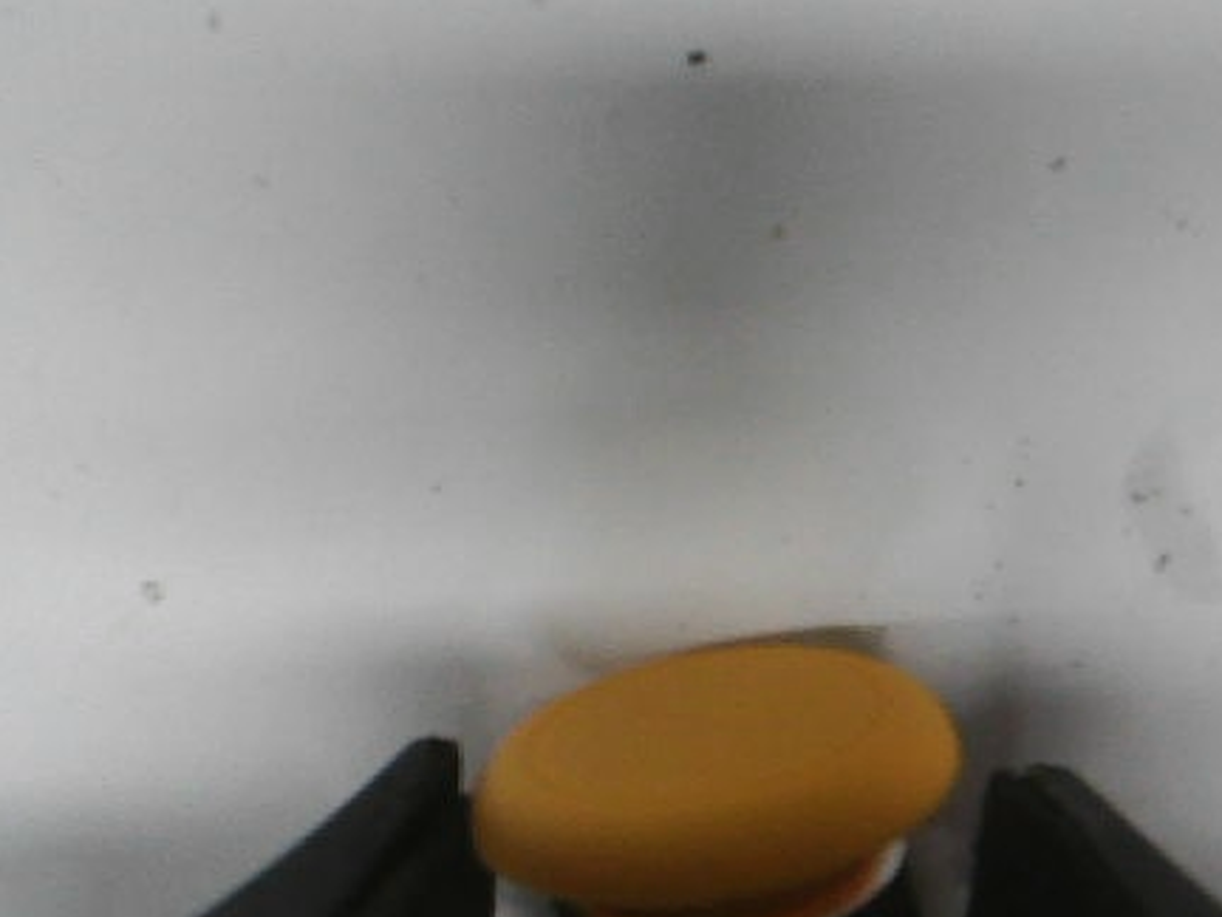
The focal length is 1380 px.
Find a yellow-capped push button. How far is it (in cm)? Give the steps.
Position in the image: (711, 796)
Edge pixels: (494, 866), (953, 722)
Size in the image = sqrt((953 - 494)^2 + (866 - 722)^2) = 481 px
Actual size: about 3.8 cm
Depth = focal length * actual size / size in the image = 1380 * 3.8 / 481 = 10.9 cm
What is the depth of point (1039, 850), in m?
0.108
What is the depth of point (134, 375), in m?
0.119
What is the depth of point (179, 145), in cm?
11.6
